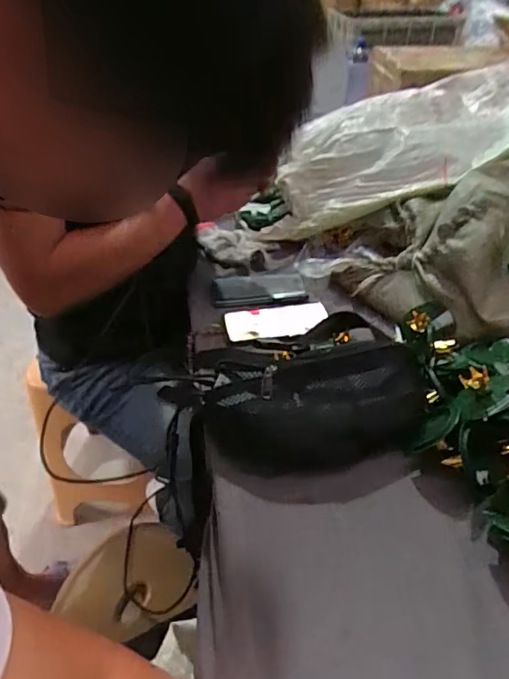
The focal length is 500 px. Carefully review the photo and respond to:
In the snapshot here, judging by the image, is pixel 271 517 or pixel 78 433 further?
pixel 78 433

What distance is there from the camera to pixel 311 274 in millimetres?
871

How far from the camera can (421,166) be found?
3.215 ft

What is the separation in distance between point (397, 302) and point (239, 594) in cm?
49.1

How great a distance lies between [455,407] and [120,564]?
673 millimetres

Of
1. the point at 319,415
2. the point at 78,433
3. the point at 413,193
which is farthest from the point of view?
the point at 78,433

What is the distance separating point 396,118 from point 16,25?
1.030m

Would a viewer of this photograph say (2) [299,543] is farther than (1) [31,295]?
No

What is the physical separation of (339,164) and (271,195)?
168 mm

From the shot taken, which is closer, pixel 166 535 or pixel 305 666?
pixel 305 666

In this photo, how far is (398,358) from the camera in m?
0.619

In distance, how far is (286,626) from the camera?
0.450 m

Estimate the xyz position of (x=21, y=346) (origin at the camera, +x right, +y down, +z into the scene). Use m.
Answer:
(-0.796, 0.023, 1.707)

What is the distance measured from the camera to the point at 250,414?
0.586 metres

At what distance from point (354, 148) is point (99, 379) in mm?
670

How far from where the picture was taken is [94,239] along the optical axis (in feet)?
2.163

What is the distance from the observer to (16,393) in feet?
5.375

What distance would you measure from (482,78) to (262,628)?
1213 mm

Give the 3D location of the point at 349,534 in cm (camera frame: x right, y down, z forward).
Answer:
(9.6, 19.7, 50.4)

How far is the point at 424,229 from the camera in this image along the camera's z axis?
33.02 inches

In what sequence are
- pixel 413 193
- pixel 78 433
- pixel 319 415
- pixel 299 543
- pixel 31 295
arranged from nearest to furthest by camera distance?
pixel 299 543 → pixel 319 415 → pixel 31 295 → pixel 413 193 → pixel 78 433

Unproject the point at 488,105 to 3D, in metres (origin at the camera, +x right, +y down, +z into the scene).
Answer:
(0.527, -0.527, 1.126)

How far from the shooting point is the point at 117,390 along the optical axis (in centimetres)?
80.5
